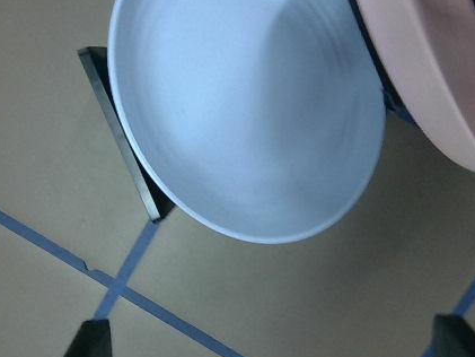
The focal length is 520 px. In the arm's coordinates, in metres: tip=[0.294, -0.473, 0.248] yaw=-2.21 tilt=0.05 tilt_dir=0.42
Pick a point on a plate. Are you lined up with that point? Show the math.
Plate: pixel (248, 93)
Spot straight below the gripper: (262, 209)
Gap right in the image ≈ -0.008 m
Gap up in the image ≈ 0.073 m
Image right, in the arm's axes = (cos(yaw), sin(yaw)) = (cos(-2.21), sin(-2.21)) = (-0.597, -0.803)
Image up, in the arm's axes = (-sin(yaw), cos(yaw)) = (0.803, -0.597)
Move = gap right · image right + gap up · image up = -0.008 · (-0.597, -0.803) + 0.073 · (0.803, -0.597) = (0.063, -0.037) m
Target = tip + move = (0.294, -0.473) + (0.063, -0.037) = (0.357, -0.510) m
Distance to move = √(0.063² + (-0.037)²) = 0.073 m
Lined up (within 0.02 m)? 0.073 ≥ 0.02, so no
